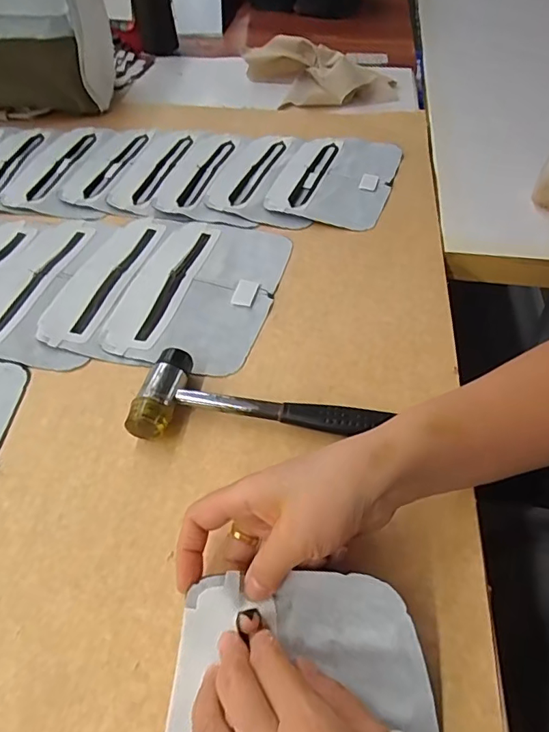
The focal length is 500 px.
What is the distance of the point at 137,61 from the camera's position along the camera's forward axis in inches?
31.85

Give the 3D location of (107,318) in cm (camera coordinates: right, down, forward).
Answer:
(-14.6, -4.3, 45.2)

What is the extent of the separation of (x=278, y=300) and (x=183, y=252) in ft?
0.400

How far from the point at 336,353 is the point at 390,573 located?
0.176 m

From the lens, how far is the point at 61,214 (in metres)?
0.556

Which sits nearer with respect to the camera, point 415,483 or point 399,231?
point 415,483

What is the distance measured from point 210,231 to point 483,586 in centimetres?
40.5

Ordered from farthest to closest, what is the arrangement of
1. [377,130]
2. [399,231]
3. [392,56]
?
1. [392,56]
2. [377,130]
3. [399,231]

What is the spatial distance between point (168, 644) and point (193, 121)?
68.3cm

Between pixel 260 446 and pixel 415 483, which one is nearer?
pixel 415 483

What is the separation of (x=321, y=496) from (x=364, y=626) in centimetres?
7.2

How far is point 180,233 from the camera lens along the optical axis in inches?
20.92

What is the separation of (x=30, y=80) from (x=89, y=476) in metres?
0.571

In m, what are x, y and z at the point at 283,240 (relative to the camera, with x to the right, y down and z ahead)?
(0.010, -0.132, 0.521)

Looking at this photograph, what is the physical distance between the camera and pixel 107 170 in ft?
1.990

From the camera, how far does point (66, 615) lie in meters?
0.303

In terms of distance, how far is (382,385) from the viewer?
39.1 centimetres

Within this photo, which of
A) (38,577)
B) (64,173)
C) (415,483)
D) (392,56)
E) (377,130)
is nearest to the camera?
(415,483)

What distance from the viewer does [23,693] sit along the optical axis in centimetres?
28.1

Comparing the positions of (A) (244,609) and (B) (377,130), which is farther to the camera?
(B) (377,130)

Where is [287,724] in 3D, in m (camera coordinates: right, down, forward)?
(0.006, 0.150, 0.221)

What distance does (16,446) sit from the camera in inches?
14.84

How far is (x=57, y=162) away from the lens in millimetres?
618
